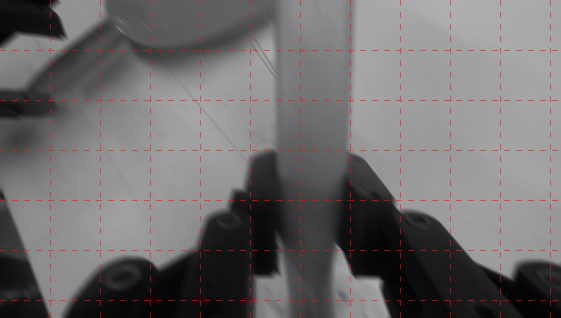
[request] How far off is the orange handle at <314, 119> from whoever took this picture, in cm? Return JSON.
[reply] {"value_cm": 8.2}
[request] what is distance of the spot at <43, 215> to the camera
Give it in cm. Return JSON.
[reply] {"value_cm": 25.4}
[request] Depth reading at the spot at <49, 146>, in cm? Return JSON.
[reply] {"value_cm": 27.5}
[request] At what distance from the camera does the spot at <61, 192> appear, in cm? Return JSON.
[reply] {"value_cm": 25.6}
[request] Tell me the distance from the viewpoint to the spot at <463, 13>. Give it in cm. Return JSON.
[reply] {"value_cm": 21.3}
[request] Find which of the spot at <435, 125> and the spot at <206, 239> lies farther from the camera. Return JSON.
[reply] {"value": "spot at <435, 125>"}
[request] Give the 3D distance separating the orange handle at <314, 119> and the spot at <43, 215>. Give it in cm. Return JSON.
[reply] {"value_cm": 28.7}
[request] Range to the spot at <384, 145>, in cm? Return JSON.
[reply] {"value_cm": 20.0}
